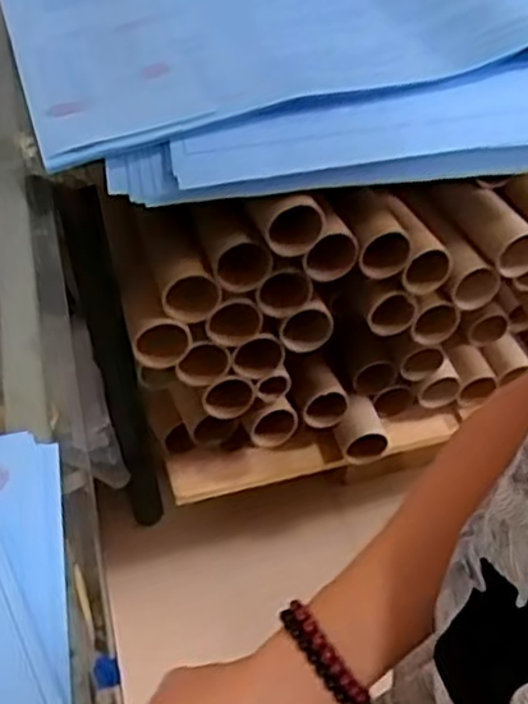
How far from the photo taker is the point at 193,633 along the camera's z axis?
175.6 cm

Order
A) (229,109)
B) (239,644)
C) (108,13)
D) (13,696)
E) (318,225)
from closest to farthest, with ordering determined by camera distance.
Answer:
(13,696), (229,109), (318,225), (108,13), (239,644)

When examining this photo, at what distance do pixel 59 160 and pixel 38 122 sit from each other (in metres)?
0.08

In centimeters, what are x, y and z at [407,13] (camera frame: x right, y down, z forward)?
(20.3, -48.1, 114.5)

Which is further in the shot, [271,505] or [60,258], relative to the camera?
[271,505]

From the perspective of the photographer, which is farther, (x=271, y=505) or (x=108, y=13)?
(x=271, y=505)

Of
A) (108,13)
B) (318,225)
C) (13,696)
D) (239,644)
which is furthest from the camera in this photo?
(239,644)

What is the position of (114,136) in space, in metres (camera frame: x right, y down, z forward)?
(-0.186, -0.269, 1.017)

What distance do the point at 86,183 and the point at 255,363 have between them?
0.39m

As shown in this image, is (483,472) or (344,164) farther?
(344,164)

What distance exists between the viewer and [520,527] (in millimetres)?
351

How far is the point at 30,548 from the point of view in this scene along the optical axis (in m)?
0.71

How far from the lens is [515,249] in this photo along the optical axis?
1289mm

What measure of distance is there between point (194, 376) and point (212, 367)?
3.1 centimetres

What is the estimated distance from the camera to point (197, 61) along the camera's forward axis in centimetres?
111.5

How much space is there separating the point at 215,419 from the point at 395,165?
1.822 ft

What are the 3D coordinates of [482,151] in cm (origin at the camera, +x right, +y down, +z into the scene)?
(29.9, -27.4, 111.2)

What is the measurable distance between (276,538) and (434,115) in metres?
1.04

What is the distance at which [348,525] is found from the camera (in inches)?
71.37

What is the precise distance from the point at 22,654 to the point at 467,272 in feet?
2.87

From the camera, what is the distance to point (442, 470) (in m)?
0.48

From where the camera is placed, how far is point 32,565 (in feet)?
2.32

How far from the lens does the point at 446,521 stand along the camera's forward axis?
1.527 feet
